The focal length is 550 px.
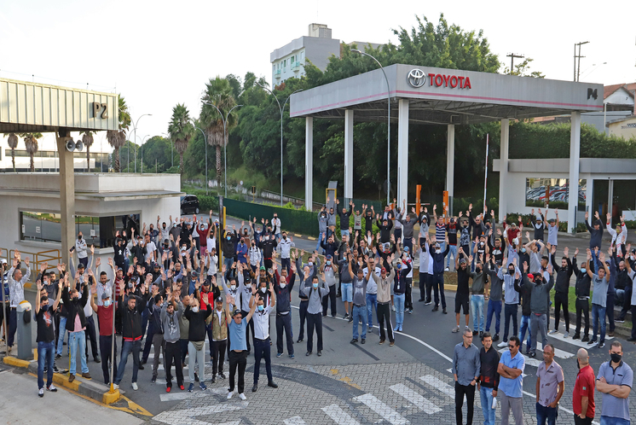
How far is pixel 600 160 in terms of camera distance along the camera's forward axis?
30621mm

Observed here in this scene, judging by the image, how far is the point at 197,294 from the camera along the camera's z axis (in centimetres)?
1129

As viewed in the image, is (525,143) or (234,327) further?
(525,143)

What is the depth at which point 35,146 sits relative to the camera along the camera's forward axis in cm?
5588

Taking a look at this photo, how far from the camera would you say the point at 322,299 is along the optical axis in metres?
14.3

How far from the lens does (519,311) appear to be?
1535 cm

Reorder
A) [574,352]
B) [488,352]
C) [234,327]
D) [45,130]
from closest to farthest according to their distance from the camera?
1. [488,352]
2. [234,327]
3. [574,352]
4. [45,130]

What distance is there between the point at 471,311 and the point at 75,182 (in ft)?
52.7

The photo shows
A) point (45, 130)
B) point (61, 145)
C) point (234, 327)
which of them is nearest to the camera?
point (234, 327)

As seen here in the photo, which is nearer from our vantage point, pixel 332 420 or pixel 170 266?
pixel 332 420

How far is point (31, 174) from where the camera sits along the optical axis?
2238 cm

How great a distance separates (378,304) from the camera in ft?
41.4

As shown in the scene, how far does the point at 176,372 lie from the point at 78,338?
2170 millimetres

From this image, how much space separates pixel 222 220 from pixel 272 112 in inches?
1634

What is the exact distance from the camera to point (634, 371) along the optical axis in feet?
35.3

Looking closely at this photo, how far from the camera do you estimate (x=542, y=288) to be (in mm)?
11197

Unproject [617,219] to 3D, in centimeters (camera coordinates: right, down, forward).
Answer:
(1746, 42, 3175)

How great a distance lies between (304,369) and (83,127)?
1318 cm

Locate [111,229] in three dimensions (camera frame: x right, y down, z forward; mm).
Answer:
(-8108, 653, 21443)

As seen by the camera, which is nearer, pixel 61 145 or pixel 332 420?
pixel 332 420

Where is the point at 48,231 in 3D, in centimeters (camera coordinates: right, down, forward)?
(-1102, 78, 2234)

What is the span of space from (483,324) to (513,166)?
23.0 metres

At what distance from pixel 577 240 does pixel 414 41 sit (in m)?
19.2
